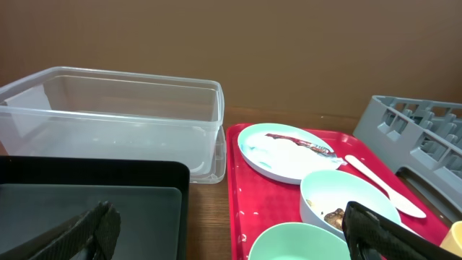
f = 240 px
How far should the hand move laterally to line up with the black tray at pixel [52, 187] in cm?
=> 23.9 cm left
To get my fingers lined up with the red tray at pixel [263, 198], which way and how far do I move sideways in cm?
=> 4.7 cm right
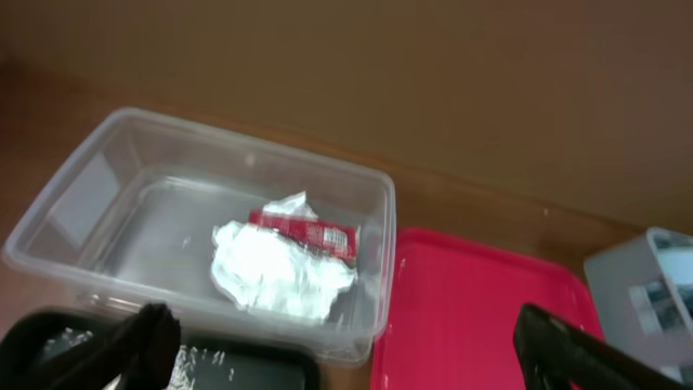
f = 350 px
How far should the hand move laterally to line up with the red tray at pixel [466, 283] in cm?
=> 15.6 cm right
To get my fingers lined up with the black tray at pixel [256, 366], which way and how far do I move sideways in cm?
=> 9.1 cm left
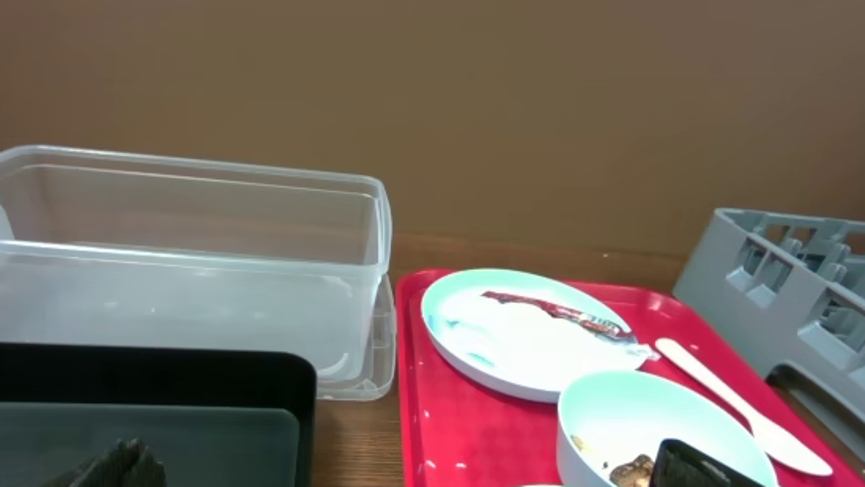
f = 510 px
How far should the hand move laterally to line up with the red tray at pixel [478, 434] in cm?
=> 4.7 cm right
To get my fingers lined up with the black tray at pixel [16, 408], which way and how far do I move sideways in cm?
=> 23.9 cm left
